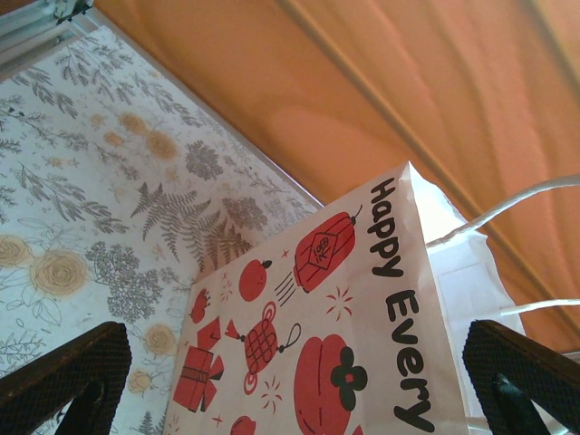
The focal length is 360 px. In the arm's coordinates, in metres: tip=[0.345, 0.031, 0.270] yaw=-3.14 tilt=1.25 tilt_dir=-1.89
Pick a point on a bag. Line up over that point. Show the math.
Bag: at (344, 344)
Going straight down, the gripper lands at: (43, 429)
Gap right in the picture ≈ 0.091 m
Gap up in the picture ≈ 0.032 m
Picture right, in the arm's axes = (cos(yaw), sin(yaw)) = (cos(-3.14), sin(-3.14)) = (-1.000, -0.002)
Picture up, in the arm's axes = (-sin(yaw), cos(yaw)) = (0.002, -1.000)
Move = gap right × picture right + gap up × picture up = 0.091 × (-1.000, -0.002) + 0.032 × (0.002, -1.000) = (-0.091, -0.032) m
Goal = tip + move = (0.345, 0.031) + (-0.091, -0.032) = (0.254, -0.001) m
Distance to move = √((-0.091)² + (-0.032)²) = 0.096 m
Lined up already (within 0.02 m)? 0.096 ≥ 0.02, so no
